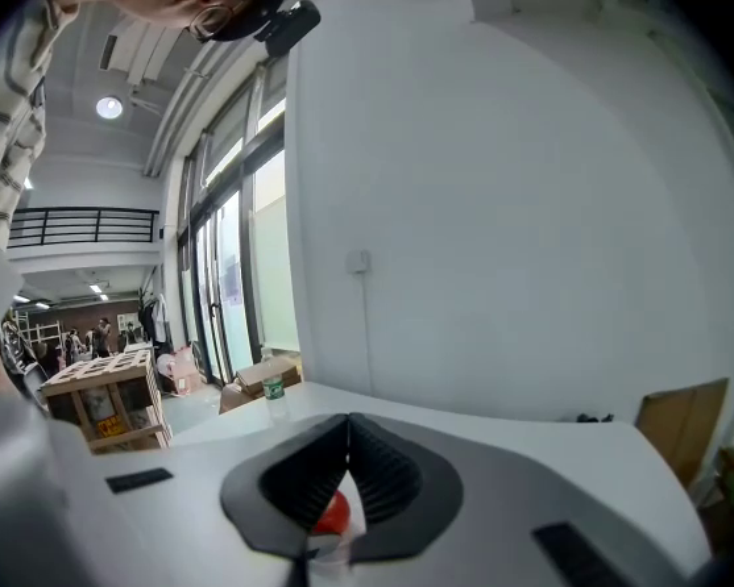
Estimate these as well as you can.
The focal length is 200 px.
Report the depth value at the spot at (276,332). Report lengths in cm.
153 centimetres
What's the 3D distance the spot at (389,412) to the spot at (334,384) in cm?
37 centimetres
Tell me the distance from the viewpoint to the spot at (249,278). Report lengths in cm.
163 centimetres
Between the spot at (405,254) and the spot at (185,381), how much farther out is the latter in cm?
129 centimetres
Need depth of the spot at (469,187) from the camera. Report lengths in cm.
57 centimetres
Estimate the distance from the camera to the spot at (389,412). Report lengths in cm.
55 centimetres
